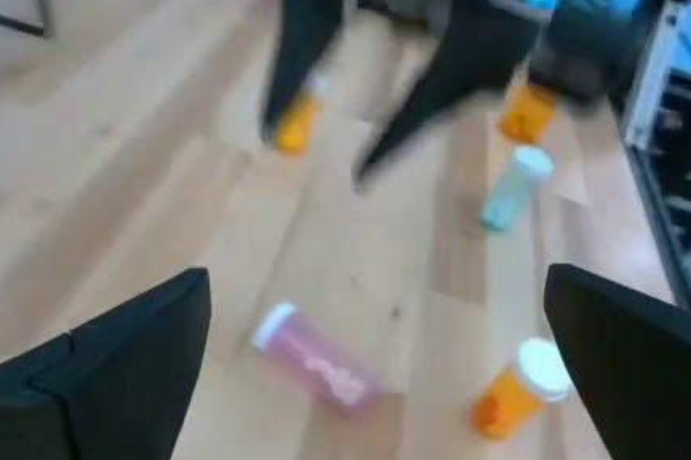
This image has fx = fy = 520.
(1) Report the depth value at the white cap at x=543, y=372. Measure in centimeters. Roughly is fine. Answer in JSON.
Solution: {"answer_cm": 22}
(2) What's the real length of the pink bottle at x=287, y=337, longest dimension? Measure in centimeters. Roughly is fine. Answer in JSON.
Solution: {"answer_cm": 7}
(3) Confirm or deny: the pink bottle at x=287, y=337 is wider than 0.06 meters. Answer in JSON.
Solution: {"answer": false}
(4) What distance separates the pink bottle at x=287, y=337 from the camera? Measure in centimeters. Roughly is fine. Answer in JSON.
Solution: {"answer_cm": 28}
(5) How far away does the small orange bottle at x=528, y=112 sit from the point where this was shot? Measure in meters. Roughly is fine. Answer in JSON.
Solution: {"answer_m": 0.45}
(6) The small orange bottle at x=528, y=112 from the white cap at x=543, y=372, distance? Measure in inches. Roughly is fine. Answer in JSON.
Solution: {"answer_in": 11}
